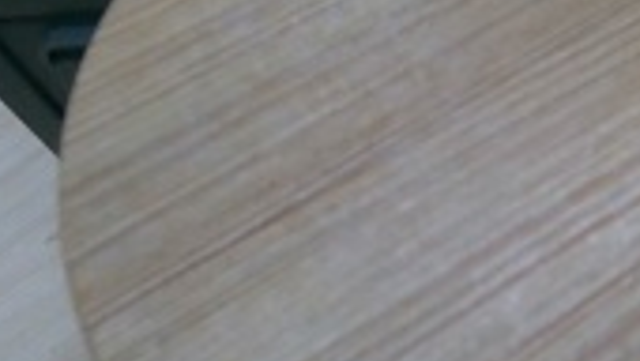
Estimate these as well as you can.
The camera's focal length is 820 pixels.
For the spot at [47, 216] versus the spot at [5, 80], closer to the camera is the spot at [5, 80].
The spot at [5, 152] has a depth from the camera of 36.5 cm.
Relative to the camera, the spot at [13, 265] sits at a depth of 32.6 cm.
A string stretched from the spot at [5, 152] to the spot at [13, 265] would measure 5.9 cm.
